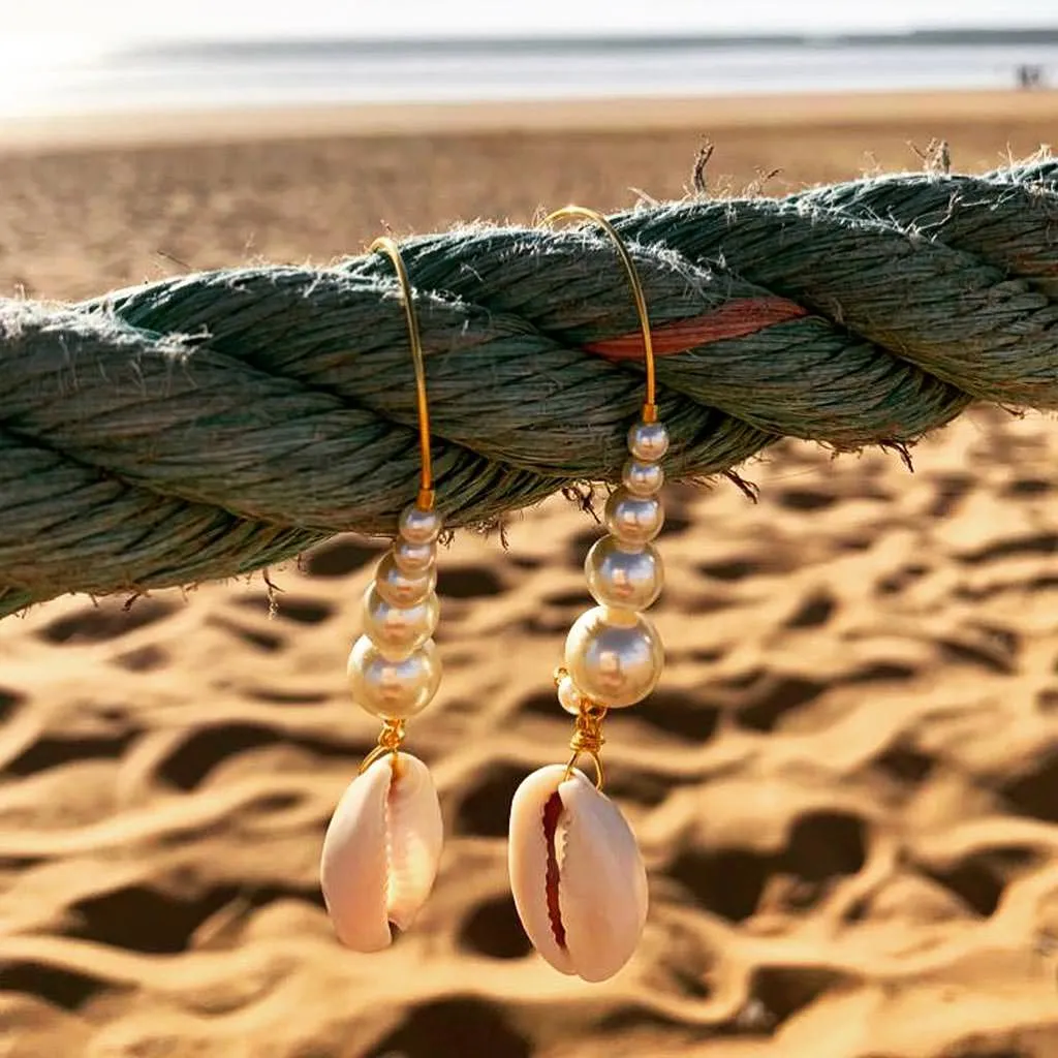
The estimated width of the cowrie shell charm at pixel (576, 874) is 0.013m.
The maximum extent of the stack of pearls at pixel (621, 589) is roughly 0.027m.
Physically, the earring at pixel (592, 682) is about 0.072m in length.
